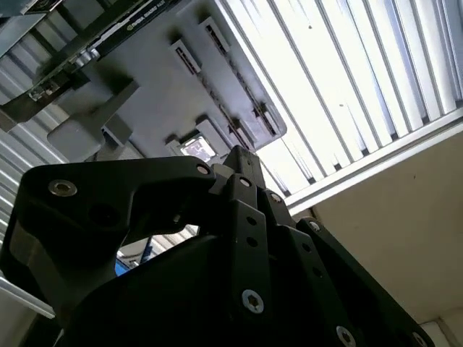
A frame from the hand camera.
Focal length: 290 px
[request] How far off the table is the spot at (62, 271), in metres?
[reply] 0.282 meters
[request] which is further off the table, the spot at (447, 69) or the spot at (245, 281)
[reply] the spot at (245, 281)
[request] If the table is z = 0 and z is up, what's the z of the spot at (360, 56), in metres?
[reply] 0.000 meters
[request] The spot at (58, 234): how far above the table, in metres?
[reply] 0.275 meters
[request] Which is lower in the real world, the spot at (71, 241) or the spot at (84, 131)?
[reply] the spot at (84, 131)
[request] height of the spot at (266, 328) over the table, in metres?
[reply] 0.294 meters
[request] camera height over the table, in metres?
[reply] 0.325 meters
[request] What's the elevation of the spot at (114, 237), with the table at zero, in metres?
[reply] 0.275 meters
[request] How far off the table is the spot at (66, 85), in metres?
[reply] 0.033 meters
